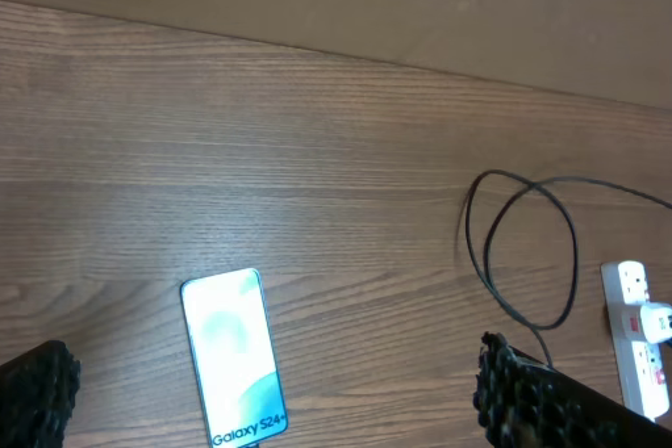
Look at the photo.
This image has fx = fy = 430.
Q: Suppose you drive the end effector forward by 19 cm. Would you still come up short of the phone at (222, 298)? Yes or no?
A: yes
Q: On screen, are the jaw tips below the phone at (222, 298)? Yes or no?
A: yes
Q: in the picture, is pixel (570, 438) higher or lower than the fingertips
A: lower
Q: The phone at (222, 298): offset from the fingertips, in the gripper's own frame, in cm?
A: left: 5.5 cm, then down: 17.8 cm, then forward: 25.4 cm
